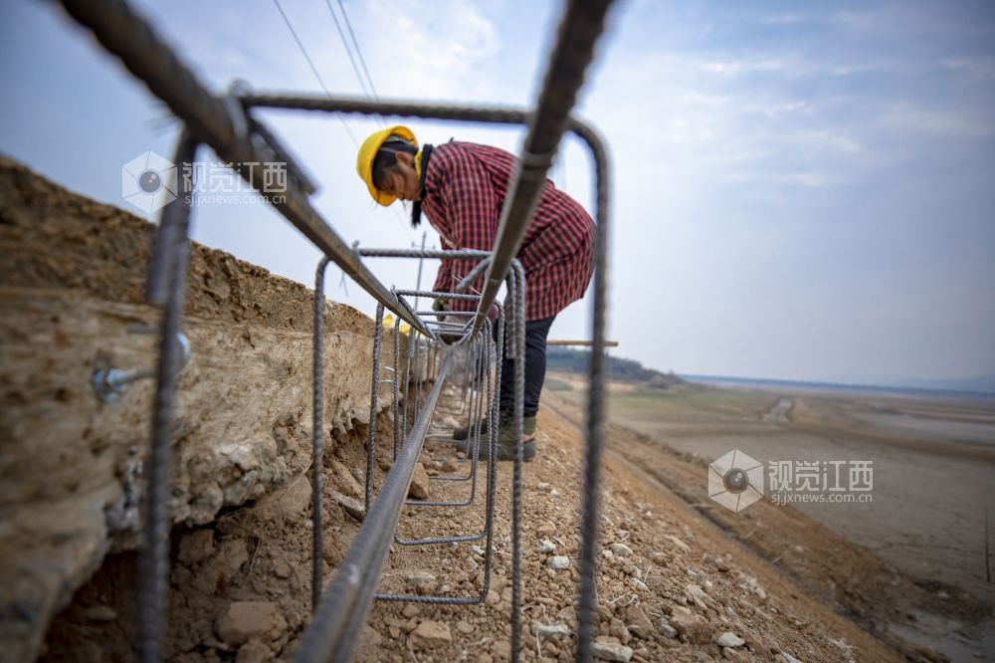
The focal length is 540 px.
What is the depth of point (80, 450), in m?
0.788
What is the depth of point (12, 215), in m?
0.712
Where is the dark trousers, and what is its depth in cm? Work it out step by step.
Location: (530, 366)
Opposite edges: (510, 412), (536, 320)
Size in pixels = sqrt((536 - 510)^2 + (412 - 320)^2) = 96 px
True size ≈ 38.4 cm
Distance = focal length * true size / size in pixels = 540 * 38.4 / 96 = 216.0 cm
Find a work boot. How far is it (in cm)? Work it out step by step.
Location: (506, 441)
Opposite edges: (459, 450), (534, 434)
Size in pixels = sqrt((534 - 459)^2 + (450 - 434)^2) = 77 px
True size ≈ 32.9 cm
Distance = focal length * true size / size in pixels = 540 * 32.9 / 77 = 230.7 cm
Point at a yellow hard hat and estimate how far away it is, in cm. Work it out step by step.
Location: (371, 155)
Opposite edges: (370, 194), (389, 126)
Size in pixels = sqrt((389 - 370)^2 + (194 - 126)^2) = 71 px
True size ≈ 24.9 cm
Distance = focal length * true size / size in pixels = 540 * 24.9 / 71 = 189.4 cm
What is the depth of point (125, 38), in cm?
53.1
